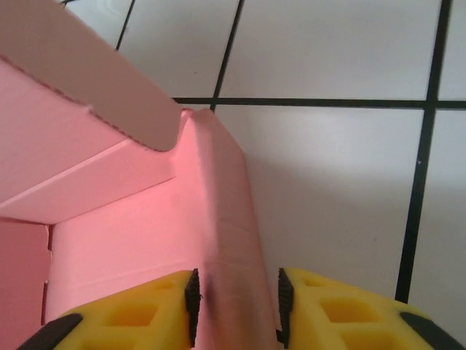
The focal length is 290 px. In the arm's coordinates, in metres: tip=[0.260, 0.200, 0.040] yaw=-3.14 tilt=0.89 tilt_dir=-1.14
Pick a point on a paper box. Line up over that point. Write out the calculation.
Paper box: at (125, 187)
Where the gripper would land: (272, 281)
Offset right in the picture: about -0.079 m
Offset up in the picture: about 0.049 m
Picture right, in the arm's axes = (cos(yaw), sin(yaw)) = (cos(-3.14), sin(-3.14)) = (-1.000, -0.002)
Picture up, in the arm's axes = (-sin(yaw), cos(yaw)) = (0.002, -1.000)
Move = offset right * picture right + offset up * picture up = -0.079 * (-1.000, -0.002) + 0.049 * (0.002, -1.000) = (0.079, -0.049) m
New position = tip + move = (0.260, 0.200) + (0.079, -0.049) = (0.339, 0.151) m
Distance to move = sqrt(0.079^2 + (-0.049)^2) = 0.093 m
Lined up to begin with (within 0.02 m)? 0.093 >= 0.02, so no
